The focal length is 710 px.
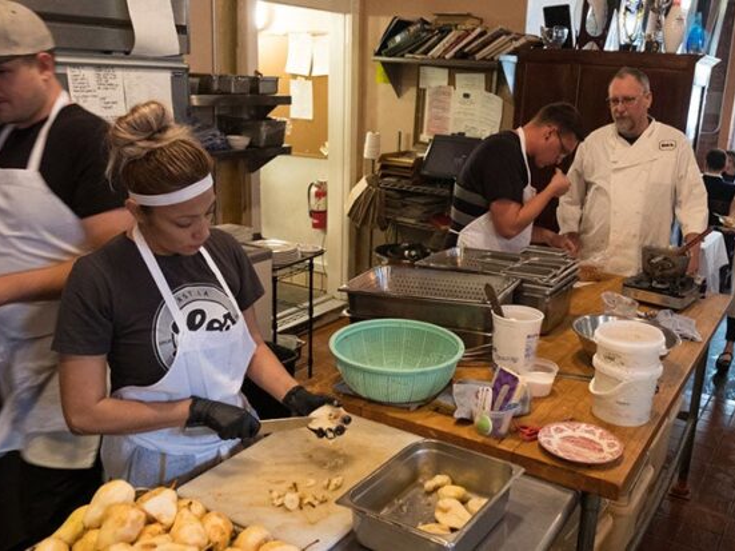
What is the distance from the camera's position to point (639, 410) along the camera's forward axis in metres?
1.61

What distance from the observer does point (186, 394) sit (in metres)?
1.47

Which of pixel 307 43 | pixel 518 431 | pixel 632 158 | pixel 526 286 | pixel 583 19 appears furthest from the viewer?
pixel 307 43

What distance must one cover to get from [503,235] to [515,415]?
1344mm

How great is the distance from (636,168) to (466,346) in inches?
67.6

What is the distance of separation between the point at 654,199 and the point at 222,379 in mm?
2409

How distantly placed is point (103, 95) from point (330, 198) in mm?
3257

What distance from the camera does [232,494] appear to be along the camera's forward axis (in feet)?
4.39

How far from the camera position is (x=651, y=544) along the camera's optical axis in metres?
2.71

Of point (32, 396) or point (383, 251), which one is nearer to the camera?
point (32, 396)

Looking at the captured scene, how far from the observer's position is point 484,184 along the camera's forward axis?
9.42 ft

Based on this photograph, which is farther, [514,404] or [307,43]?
[307,43]

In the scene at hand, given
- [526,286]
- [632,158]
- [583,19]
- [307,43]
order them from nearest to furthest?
[526,286] < [632,158] < [583,19] < [307,43]

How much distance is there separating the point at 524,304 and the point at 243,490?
105cm

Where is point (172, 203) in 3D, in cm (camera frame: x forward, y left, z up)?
(136, 37, 14)

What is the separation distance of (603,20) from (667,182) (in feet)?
4.67

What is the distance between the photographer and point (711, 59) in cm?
408

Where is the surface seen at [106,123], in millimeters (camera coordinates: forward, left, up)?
(1702, 616, 359)

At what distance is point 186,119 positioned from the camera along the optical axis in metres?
2.55

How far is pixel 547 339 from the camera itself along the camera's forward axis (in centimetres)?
212

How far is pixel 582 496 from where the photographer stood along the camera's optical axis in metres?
1.47

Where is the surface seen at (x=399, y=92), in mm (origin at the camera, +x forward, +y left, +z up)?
(5038, -227, 1292)
